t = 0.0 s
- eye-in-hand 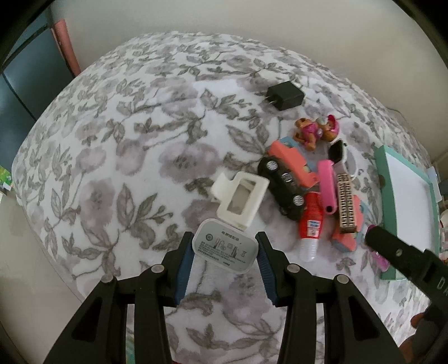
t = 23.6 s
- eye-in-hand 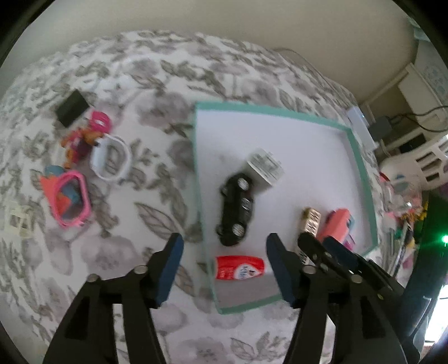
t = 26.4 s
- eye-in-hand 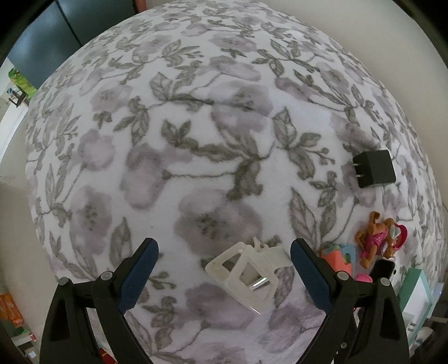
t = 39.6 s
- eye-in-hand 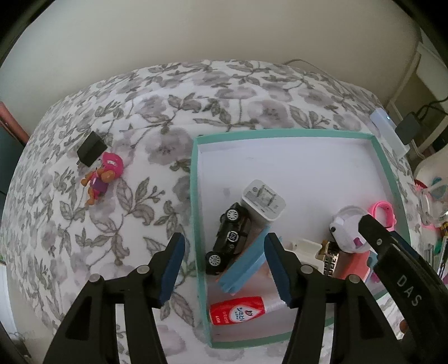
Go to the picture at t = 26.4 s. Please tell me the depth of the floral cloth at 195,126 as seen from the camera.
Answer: Roughly 15.5 cm.
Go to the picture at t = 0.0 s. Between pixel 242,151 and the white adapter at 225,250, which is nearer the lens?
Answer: The white adapter at 225,250.
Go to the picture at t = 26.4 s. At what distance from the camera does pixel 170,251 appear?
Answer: Roughly 13.4 cm.
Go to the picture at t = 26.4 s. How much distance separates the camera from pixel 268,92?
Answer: Roughly 15.5 cm.
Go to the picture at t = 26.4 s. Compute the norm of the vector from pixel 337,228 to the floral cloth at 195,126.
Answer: Roughly 17.3 cm.
